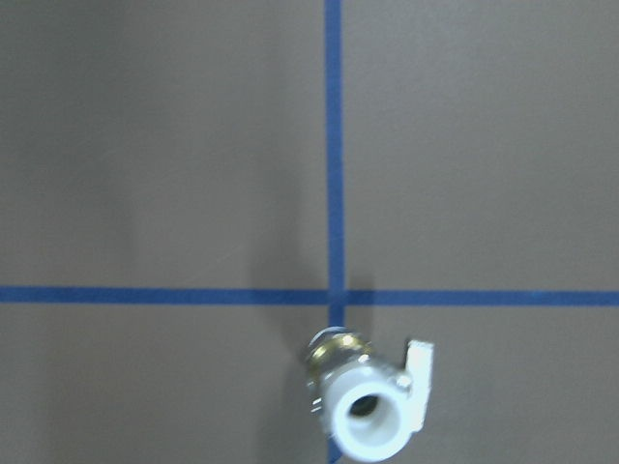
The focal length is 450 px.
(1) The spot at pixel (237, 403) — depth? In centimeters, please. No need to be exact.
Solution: approx. 27 cm
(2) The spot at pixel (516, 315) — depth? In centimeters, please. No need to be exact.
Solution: approx. 28 cm
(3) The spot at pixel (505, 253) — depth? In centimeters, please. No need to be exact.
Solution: approx. 28 cm
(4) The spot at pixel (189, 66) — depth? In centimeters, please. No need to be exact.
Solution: approx. 26 cm
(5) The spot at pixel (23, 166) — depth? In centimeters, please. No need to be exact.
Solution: approx. 26 cm
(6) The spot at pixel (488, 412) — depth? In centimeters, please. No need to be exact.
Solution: approx. 28 cm
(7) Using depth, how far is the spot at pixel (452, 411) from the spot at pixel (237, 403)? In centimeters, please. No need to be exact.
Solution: approx. 13 cm
